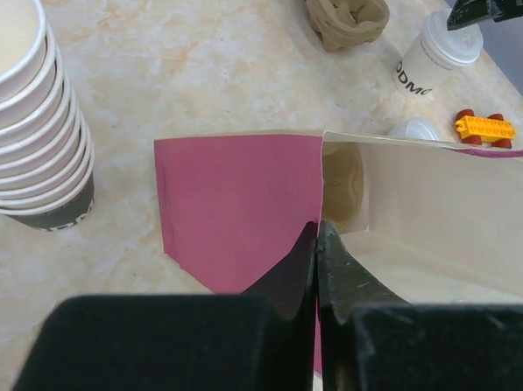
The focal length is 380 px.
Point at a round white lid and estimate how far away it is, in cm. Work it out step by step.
Pixel: (458, 43)
Edges: (426, 20), (479, 52)
Size in pixels = sqrt((479 - 426)**2 + (52 - 20)**2) = 62 px
Actual size ~ 8.5 cm
Distance from the camera = focal length * actual size / size in pixels = 380 * 8.5 / 62 = 52.1 cm
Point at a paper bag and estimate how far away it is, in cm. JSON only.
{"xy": [461, 224], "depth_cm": 30.8}
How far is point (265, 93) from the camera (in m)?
0.504
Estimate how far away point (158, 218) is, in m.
0.396
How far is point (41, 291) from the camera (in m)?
0.336
